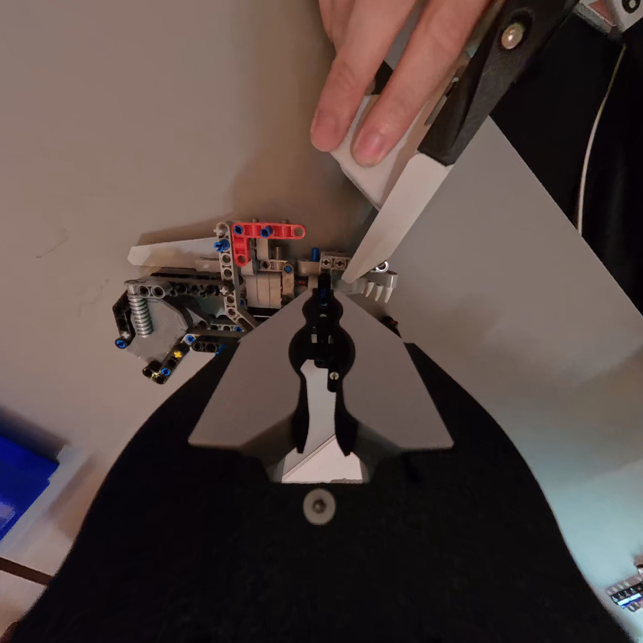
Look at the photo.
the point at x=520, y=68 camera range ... 3.4 in.
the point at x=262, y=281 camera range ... 6.5 in.
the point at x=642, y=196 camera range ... 8.1 in.
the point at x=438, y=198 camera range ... 7.3 in.
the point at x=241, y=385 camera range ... 3.1 in.
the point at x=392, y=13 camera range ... 3.8 in.
